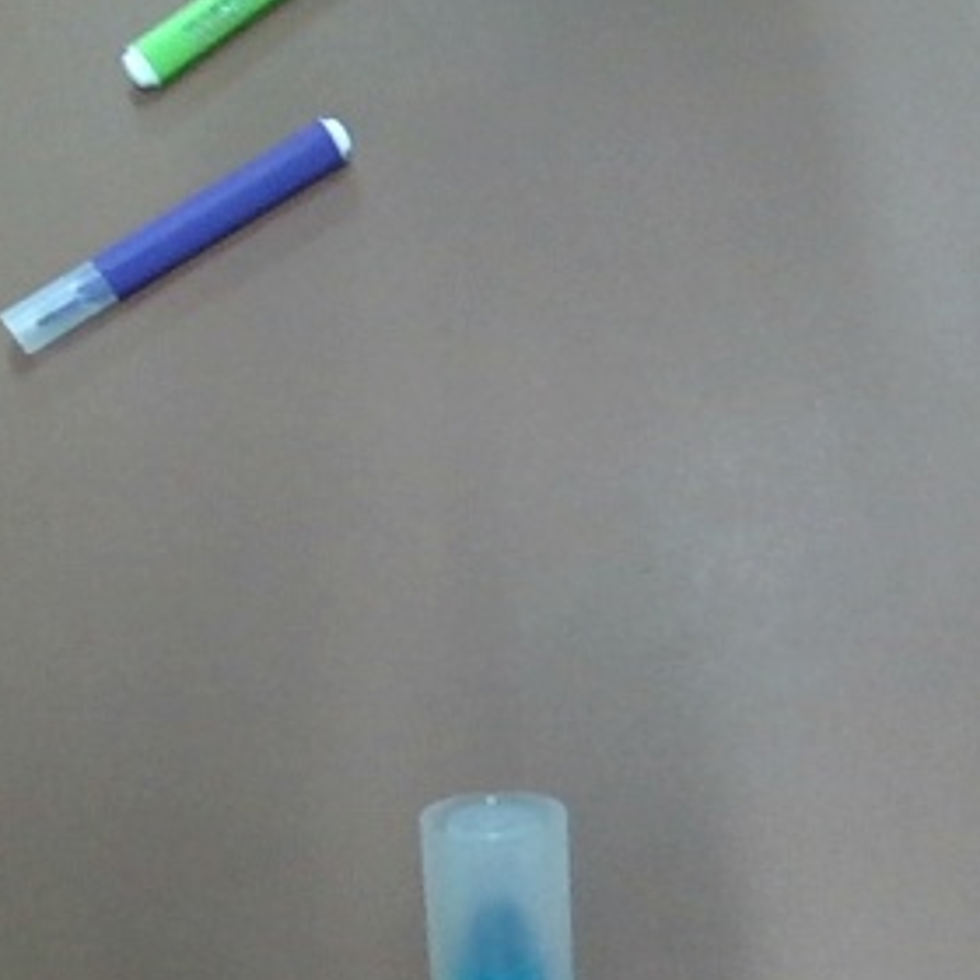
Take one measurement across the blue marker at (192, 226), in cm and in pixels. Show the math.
Actual size ≈ 12.9 cm
Edge pixels: (14, 335), (346, 133)
Size in pixels = √((346 − 14)² + (335 − 133)²) = 389 px
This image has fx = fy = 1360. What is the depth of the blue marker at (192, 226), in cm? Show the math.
Distance from the camera = focal length × actual size / size in pixels = 1360 × 12.9 / 389 = 45.1 cm
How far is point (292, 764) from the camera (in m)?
0.373
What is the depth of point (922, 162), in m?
0.445
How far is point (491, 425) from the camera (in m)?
0.416
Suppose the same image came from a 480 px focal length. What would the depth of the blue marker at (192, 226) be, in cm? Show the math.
Distance from the camera = focal length × actual size / size in pixels = 480 × 12.9 / 389 = 15.9 cm
